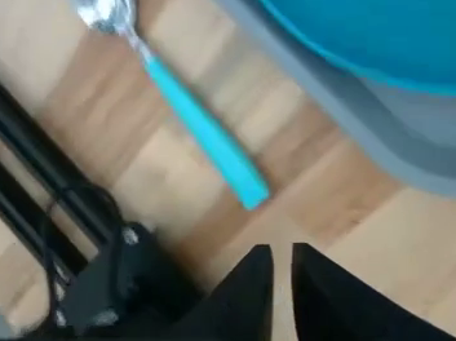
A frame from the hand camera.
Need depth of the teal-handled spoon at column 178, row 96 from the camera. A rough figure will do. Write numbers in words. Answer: twenty-six centimetres
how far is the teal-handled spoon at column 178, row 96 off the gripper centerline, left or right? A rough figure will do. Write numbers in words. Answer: left: five centimetres
